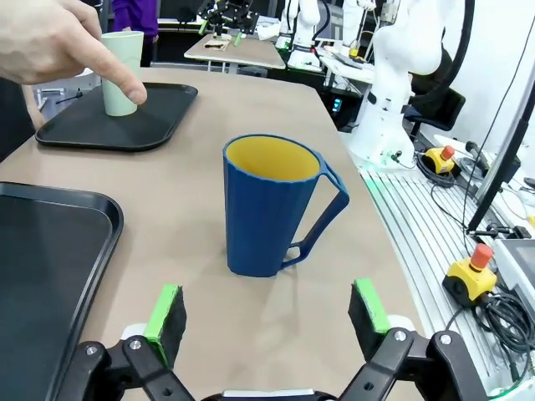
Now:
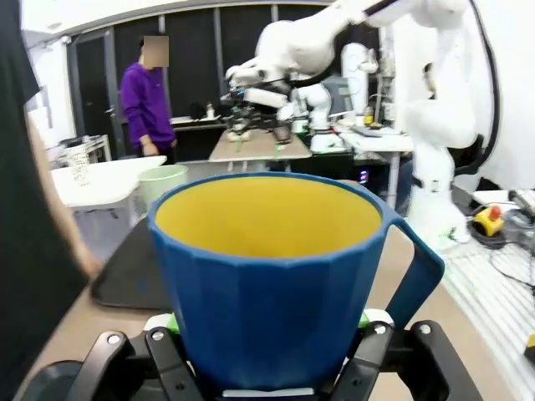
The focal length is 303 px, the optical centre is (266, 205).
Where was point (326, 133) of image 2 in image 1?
[305, 50]
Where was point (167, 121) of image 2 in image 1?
[153, 17]
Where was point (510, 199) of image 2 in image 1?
[467, 149]
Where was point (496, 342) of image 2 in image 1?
[416, 262]
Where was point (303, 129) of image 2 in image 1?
[286, 46]
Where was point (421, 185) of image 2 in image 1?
[374, 102]
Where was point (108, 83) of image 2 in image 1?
out of view
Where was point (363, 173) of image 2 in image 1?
[337, 101]
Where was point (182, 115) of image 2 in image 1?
[169, 17]
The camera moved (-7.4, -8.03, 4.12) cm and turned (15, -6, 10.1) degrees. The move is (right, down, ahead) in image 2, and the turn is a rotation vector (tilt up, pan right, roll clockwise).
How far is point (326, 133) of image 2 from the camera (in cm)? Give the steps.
In image 1: (305, 50)
Lens distortion: too large to triangulate
Estimated depth ≈ 180.9 cm
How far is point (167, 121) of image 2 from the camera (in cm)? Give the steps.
In image 1: (153, 17)
Lens distortion: too large to triangulate
Estimated depth ≈ 217.0 cm
